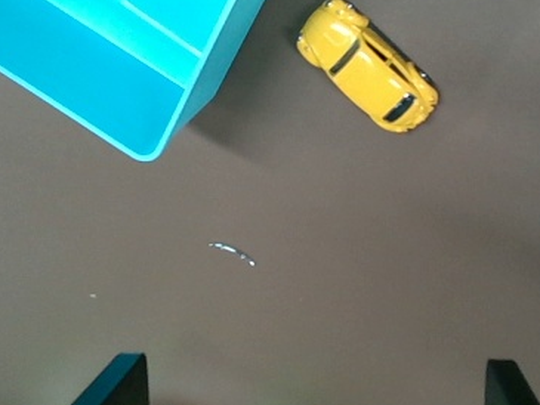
(1) If I'm looking through this camera, how far away is the spot at pixel (530, 130), in centimeters?
Solution: 38.1 cm
(2) So how far away from us is the spot at pixel (270, 6) in this picture, in centimeters?
Solution: 40.1 cm
(3) Could you check if the car at (369, 84) is closer to the camera than 60 cm? Return a boolean.
Solution: true
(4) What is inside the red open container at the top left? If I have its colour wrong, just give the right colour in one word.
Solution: Blue
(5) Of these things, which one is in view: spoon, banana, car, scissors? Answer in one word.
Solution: Car
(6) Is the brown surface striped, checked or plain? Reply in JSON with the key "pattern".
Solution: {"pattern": "plain"}
